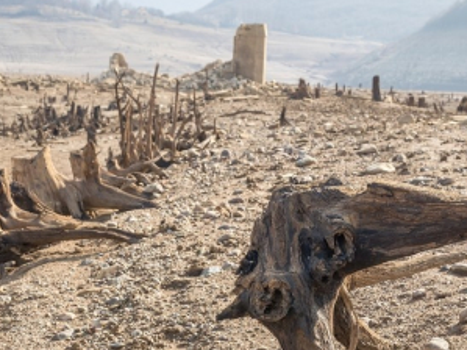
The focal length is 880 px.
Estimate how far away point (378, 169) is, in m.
8.90
